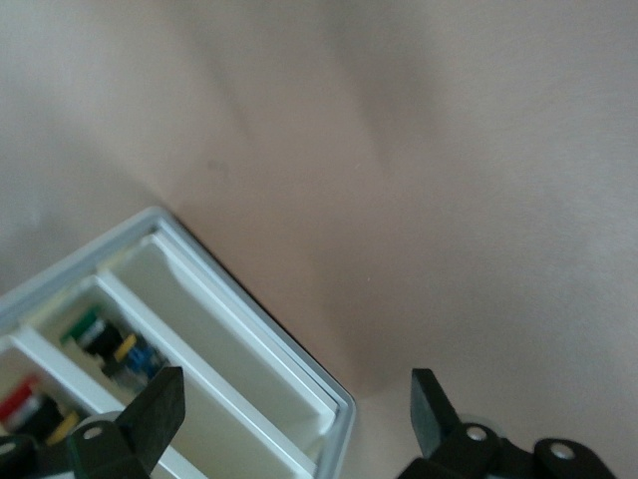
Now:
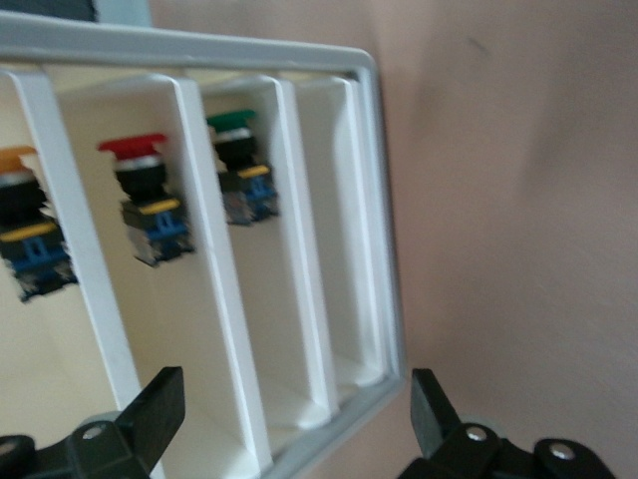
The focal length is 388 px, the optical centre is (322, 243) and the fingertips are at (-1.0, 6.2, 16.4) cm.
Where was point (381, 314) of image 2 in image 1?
[298, 369]
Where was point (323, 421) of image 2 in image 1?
out of view
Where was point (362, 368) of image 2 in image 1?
[319, 418]
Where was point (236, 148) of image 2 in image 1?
[100, 339]
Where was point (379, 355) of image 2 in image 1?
[320, 398]
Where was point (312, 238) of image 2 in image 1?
[199, 359]
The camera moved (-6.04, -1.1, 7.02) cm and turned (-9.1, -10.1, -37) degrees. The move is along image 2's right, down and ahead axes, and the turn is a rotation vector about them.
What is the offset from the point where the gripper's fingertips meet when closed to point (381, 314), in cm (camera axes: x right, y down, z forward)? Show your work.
In image 1: (298, 369)
Lens distortion: small
Without the rotation = (298, 369) rotated by (9.1, 10.1, 37) degrees = (312, 290)
Shift in x = 312 - 381 = -69 px
Pixels from centre = 312 - 322 = -10 px
Depth = (focal length * move right - pixels from centre * move ahead) / shift = (388 * (-6.04) - (-10) * 7.02) / (-69) = (-2343.52 - (-70.2)) / (-69) = -2273.32 / (-69) = 32.9 cm
Right of the camera = (x - centre x) * depth / focal length = (381 - 322) * 32.9 / 388 = 5.0 cm
Down from the camera = (y - centre y) * depth / focal length = (314 - 243) * 32.9 / 388 = 6.0 cm
From the fingertips = (right, down, depth) - fingertips = (5.0, 6.0, 32.9) - (-1.0, 6.2, 16.4) = (6.0, -0.2, 16.5) cm
Would the fingertips close on that exact spot? no
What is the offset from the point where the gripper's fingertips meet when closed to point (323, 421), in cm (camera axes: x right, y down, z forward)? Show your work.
In image 1: out of view, so can't triangulate
Depth by eye: about 29.9 cm
Right of the camera = (x - centre x) * depth / focal length = (323 - 322) * 29.9 / 388 = 0.1 cm
Down from the camera = (y - centre y) * depth / focal length = (421 - 243) * 29.9 / 388 = 13.7 cm
From the fingertips = (right, down, depth) - fingertips = (0.1, 13.7, 29.9) - (-1.0, 6.2, 16.4) = (1.1, 7.5, 13.5) cm
Would the fingertips close on that exact spot? no
